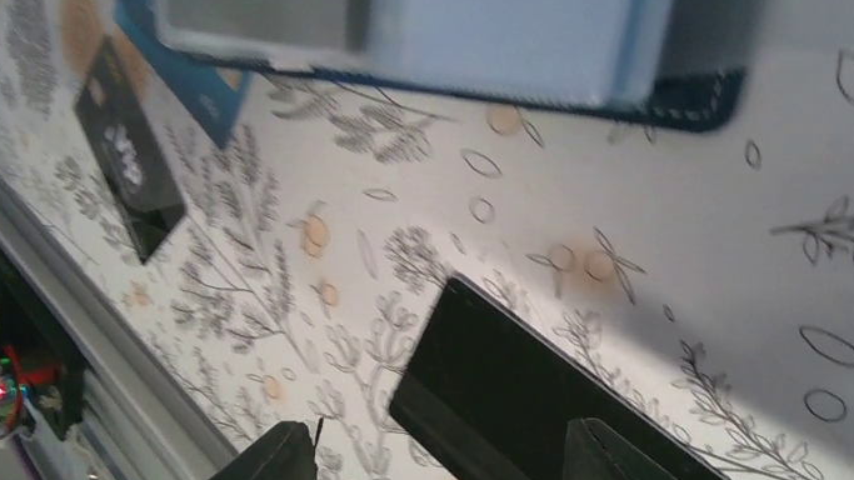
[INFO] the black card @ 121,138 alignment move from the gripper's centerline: left by 14.1 centimetres, up by 2.0 centimetres
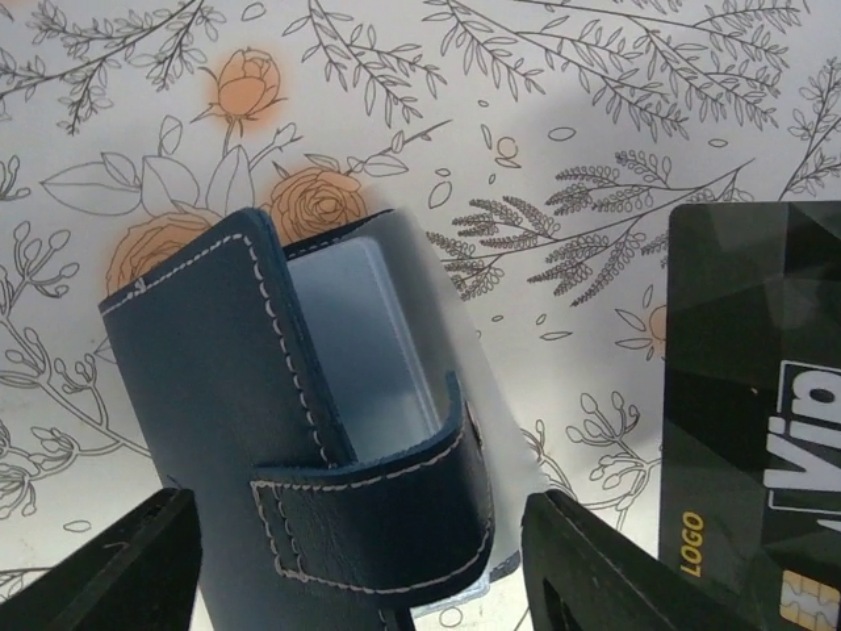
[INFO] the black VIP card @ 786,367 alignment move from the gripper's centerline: right by 7.4 centimetres, up by 2.1 centimetres
